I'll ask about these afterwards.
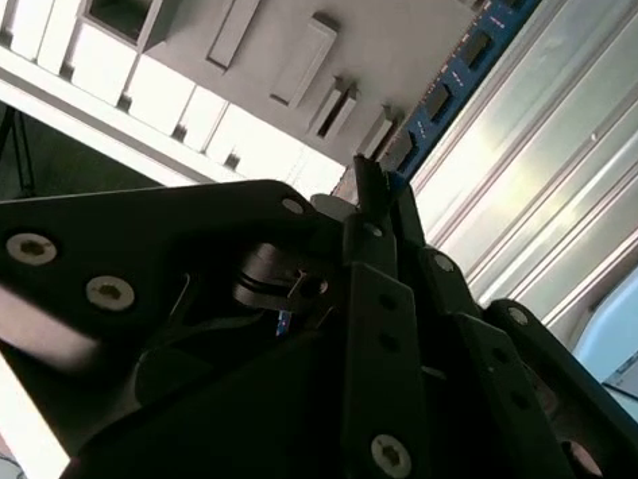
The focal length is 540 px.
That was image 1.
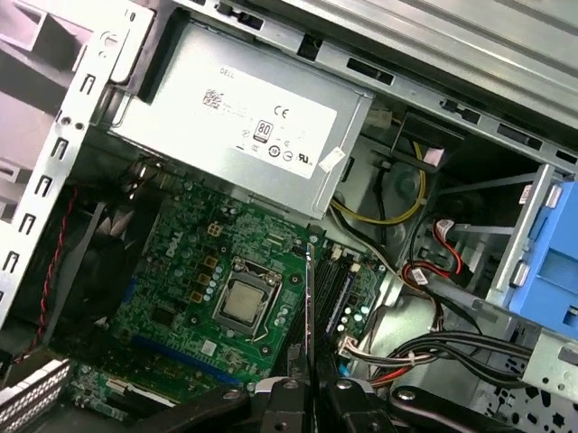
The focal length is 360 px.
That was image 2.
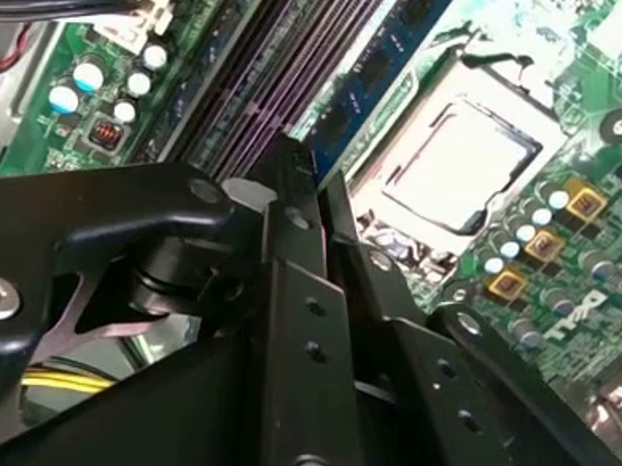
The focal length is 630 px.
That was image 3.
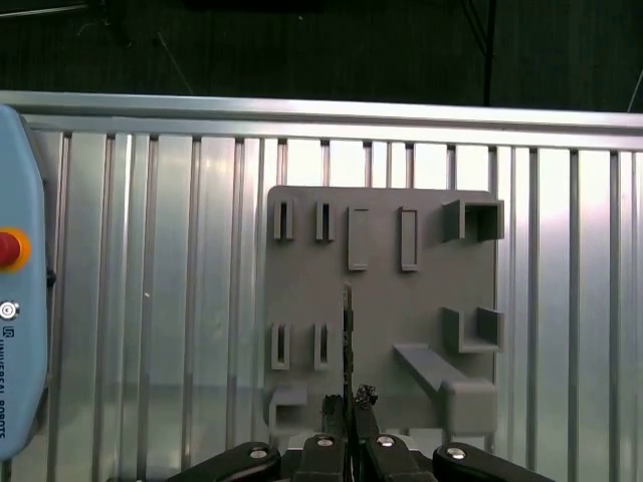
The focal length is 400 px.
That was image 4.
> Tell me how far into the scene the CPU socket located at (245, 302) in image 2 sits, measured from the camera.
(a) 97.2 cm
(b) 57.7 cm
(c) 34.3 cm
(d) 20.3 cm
c
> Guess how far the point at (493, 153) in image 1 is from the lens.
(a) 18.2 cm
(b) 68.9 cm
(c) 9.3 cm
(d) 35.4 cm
d
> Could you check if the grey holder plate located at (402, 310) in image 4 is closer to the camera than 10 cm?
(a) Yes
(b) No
b
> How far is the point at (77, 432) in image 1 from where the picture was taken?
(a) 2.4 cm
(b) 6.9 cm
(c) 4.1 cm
b
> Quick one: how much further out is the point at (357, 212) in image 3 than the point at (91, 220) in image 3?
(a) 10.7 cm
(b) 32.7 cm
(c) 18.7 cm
a
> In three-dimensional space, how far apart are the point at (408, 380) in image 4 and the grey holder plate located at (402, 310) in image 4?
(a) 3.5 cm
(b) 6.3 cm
b
